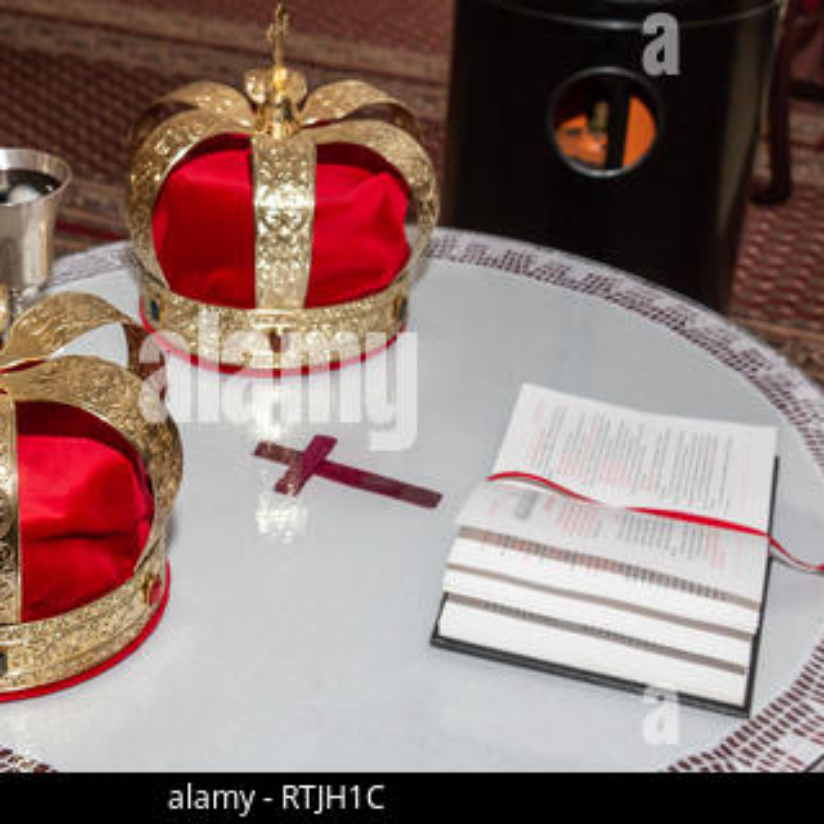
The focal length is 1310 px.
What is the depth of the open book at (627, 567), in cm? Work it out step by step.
Opposite edges: (458, 515), (768, 574)
Real size: about 21.1 cm
Size in pixels = sqrt((768 - 458)^2 + (574 - 515)^2) = 316 px
Depth = focal length * real size / size in pixels = 1310 * 21.1 / 316 = 87.5 cm
